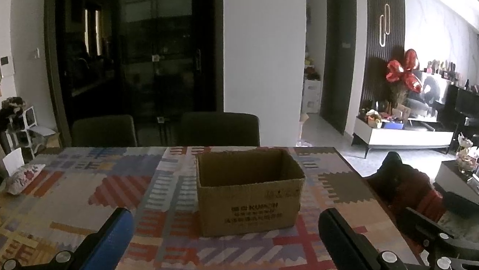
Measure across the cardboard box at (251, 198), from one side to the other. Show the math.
Actual size ≈ 20.5 cm
Edge pixels: (248, 150), (254, 231)
Apparent size = √((254 - 248)² + (231 - 150)²) = 81 px
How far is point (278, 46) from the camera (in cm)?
146.9
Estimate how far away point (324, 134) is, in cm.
296.2
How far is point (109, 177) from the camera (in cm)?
72.6
